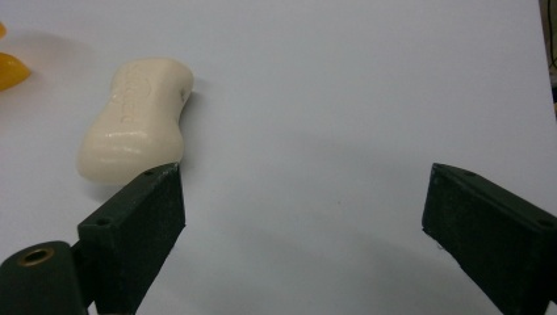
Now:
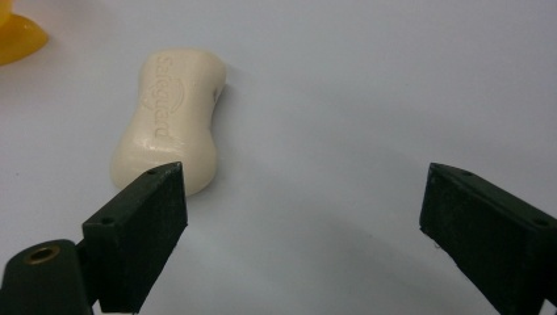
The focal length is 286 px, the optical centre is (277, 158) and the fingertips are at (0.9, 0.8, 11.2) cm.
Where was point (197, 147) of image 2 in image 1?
[162, 131]
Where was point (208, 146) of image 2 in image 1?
[173, 131]
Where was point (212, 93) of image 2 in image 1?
[179, 92]
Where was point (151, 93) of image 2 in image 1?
[120, 91]
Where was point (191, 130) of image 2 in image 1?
[156, 117]
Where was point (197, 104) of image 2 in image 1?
[163, 97]
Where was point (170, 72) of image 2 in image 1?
[138, 75]
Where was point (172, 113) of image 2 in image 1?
[138, 104]
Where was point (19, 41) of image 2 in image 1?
[2, 75]
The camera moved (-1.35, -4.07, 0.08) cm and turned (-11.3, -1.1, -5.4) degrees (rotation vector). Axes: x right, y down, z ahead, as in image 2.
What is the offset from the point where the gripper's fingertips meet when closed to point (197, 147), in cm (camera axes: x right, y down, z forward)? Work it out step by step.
Match in image 1: (162, 131)
Lens distortion: small
Corrected for the turn = (162, 131) rotated by (11.3, 1.1, 5.4) degrees = (169, 62)
Shift in y = 62 - 147 = -85 px
Pixels from centre = 62 - 158 = -96 px
Depth = (focal length * move down - pixels from centre * move ahead) / shift = (286 * (-4.07) - (-96) * 0.08) / (-85) = (-1164.02 - (-7.68)) / (-85) = -1156.34 / (-85) = 13.6 cm
Right of the camera = (x - centre x) * depth / focal length = (197 - 277) * 13.6 / 286 = -3.8 cm
Down from the camera = (y - centre y) * depth / focal length = (147 - 158) * 13.6 / 286 = -0.5 cm
From the fingertips = (right, down, depth) - fingertips = (-3.8, -0.5, 13.6) - (0.9, 0.8, 11.2) = (-4.7, -1.3, 2.4) cm
Between the fingers? no
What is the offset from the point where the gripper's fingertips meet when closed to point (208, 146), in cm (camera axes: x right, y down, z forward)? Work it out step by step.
Match in image 1: (173, 131)
Lens distortion: small
Corrected for the turn = (173, 131) rotated by (11.3, 1.1, 5.4) degrees = (181, 63)
Shift in y = 63 - 146 = -83 px
Pixels from centre = 63 - 158 = -95 px
Depth = (focal length * move down - pixels from centre * move ahead) / shift = (286 * (-4.07) - (-95) * 0.08) / (-83) = (-1164.02 - (-7.6)) / (-83) = -1156.42 / (-83) = 13.9 cm
Right of the camera = (x - centre x) * depth / focal length = (208 - 277) * 13.9 / 286 = -3.4 cm
Down from the camera = (y - centre y) * depth / focal length = (146 - 158) * 13.9 / 286 = -0.6 cm
From the fingertips = (right, down, depth) - fingertips = (-3.4, -0.6, 13.9) - (0.9, 0.8, 11.2) = (-4.3, -1.4, 2.7) cm
Between the fingers? no
